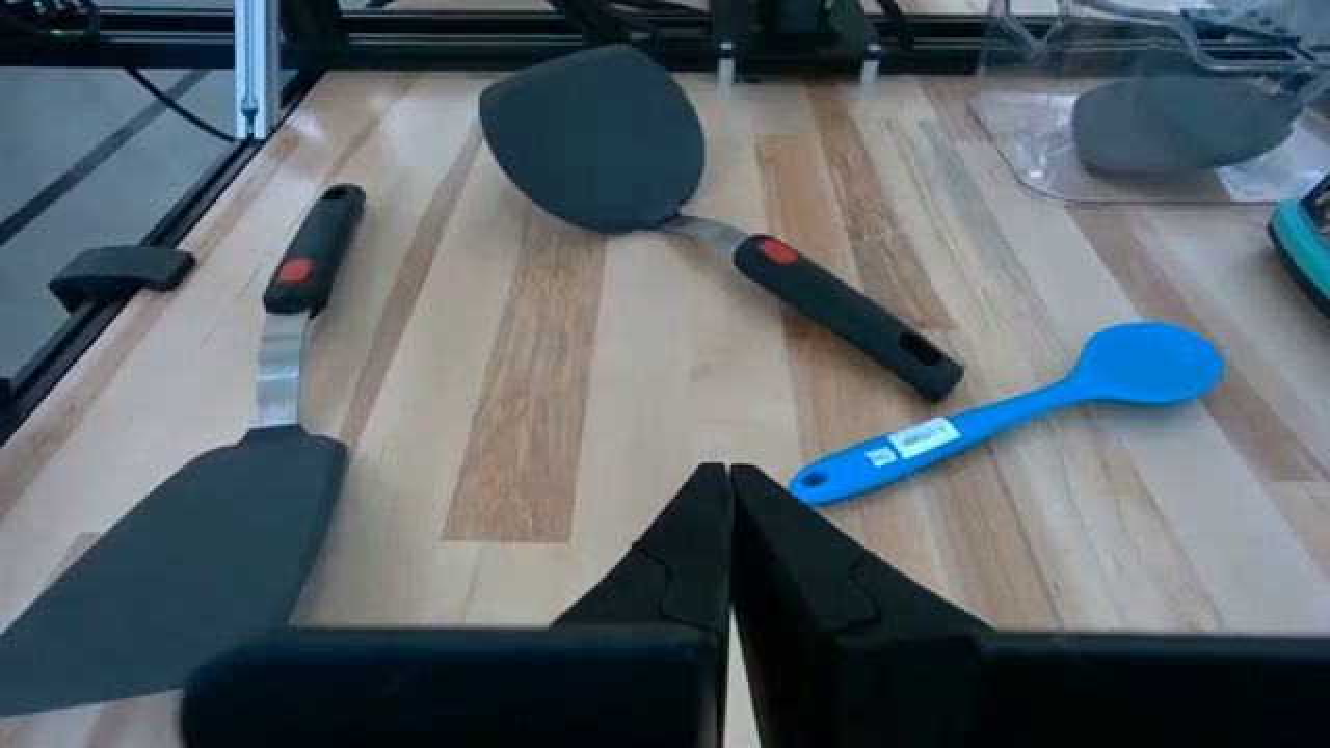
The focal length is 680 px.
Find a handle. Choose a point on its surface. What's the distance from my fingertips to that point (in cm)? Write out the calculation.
Where the fingertips would meet: pixel (733, 493), depth ≈ 10.9 cm
Handle: pixel (778, 269), depth ≈ 31.4 cm
Forward = object depth - fingertip depth = 31.4 - 10.9 = 20.5 cm
Right of the fingertips ≈ 4.1 cm
Down from the fingertips ≈ -6.9 cm
Total distance = √(forward² + right² + down²) = √(20.5² + 4.1² + (-6.9)²) = 22.0 cm
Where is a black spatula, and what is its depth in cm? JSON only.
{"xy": [188, 580], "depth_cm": 19.7}
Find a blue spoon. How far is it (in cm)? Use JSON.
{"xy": [1148, 364], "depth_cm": 28.4}
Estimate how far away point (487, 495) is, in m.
0.253
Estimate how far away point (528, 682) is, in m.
0.034
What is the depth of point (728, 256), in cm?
35.6
